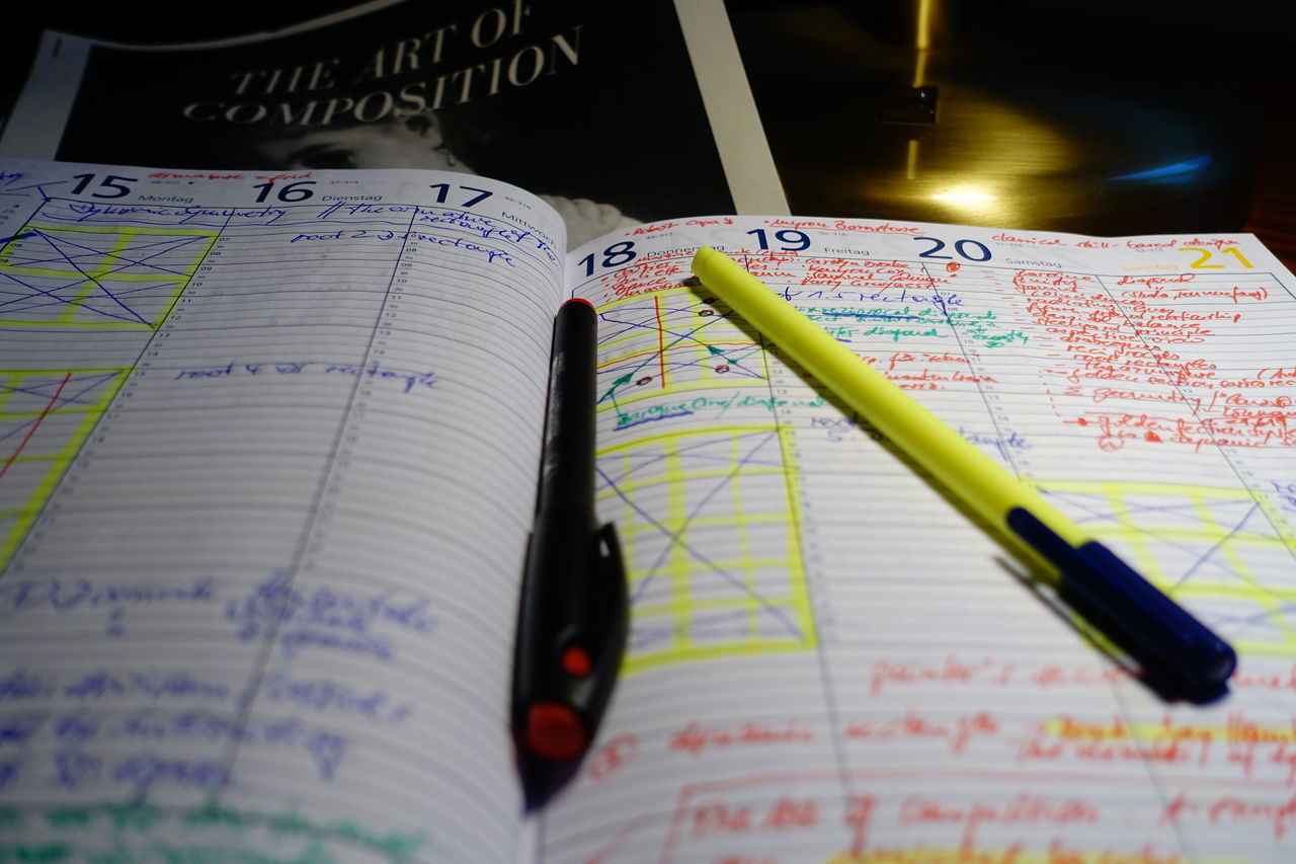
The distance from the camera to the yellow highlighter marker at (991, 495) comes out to 8 inches.
